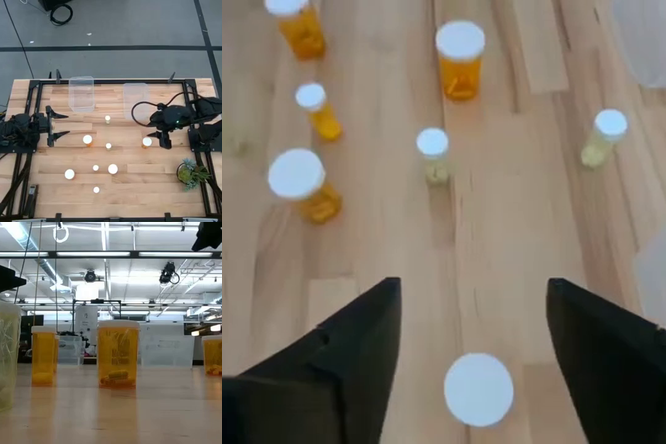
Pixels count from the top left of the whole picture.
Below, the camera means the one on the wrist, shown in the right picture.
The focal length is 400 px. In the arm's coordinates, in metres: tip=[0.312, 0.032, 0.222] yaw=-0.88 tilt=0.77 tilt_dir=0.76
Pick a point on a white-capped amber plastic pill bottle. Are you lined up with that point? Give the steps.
White-capped amber plastic pill bottle: pixel (479, 387)
Spot straight below the gripper: (474, 355)
Error right in the picture ≈ 0.002 m
Error up in the picture ≈ -0.020 m
Picture right, in the arm's axes = (cos(yaw), sin(yaw)) = (cos(-0.88), sin(-0.88)) = (0.637, -0.771)
Picture up, in the arm's axes = (-sin(yaw), cos(yaw)) = (0.771, 0.637)
Move = error right * picture right + error up * picture up = 0.002 * (0.637, -0.771) + (-0.020) * (0.771, 0.637) = (-0.014, -0.014) m
Target = tip + move = (0.312, 0.032) + (-0.014, -0.014) = (0.298, 0.018) m
Distance to move = sqrt((-0.014)^2 + (-0.014)^2) = 0.01980 m
Lined up (within 0.02 m)? 0.01980 < 0.02, so yes
